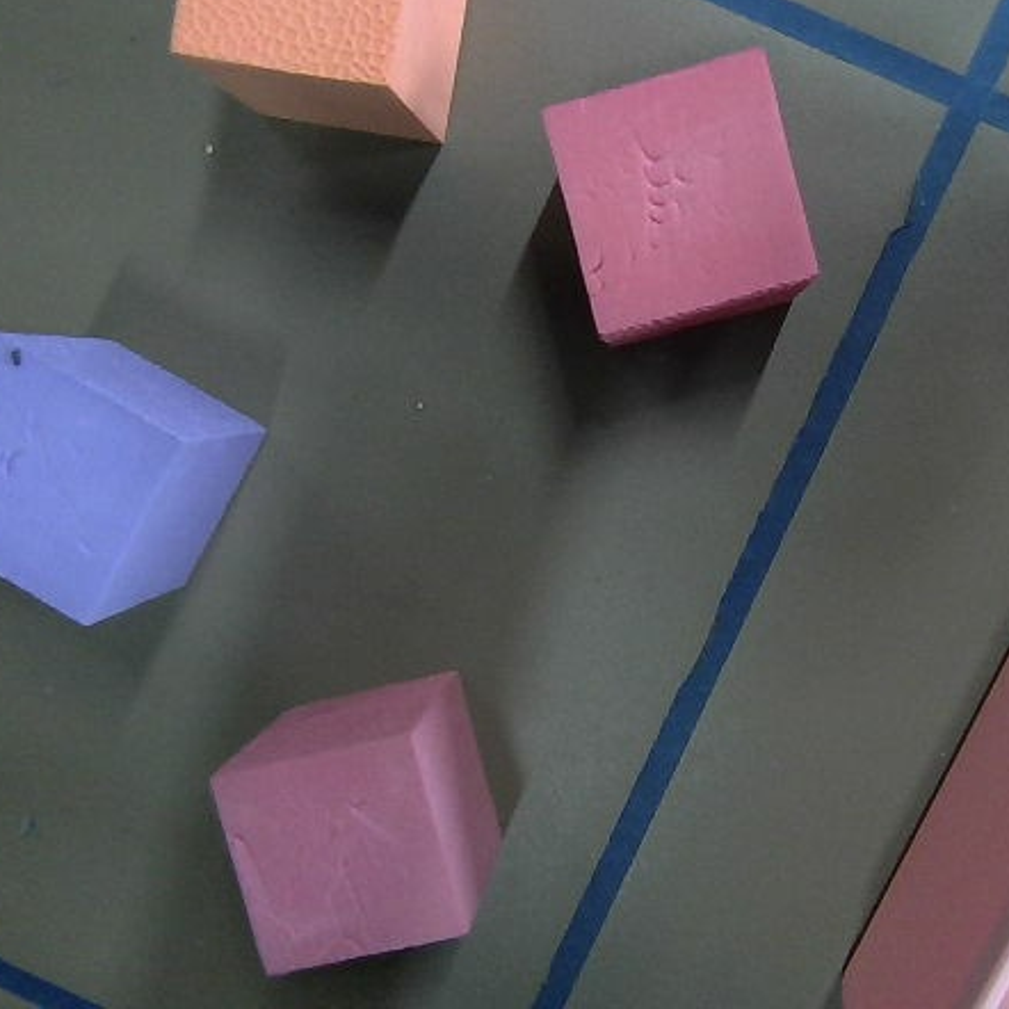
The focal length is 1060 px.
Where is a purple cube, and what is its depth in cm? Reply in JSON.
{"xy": [83, 478], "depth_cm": 28.6}
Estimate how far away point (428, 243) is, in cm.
33.5
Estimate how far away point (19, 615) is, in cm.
35.0
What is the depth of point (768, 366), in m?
0.332
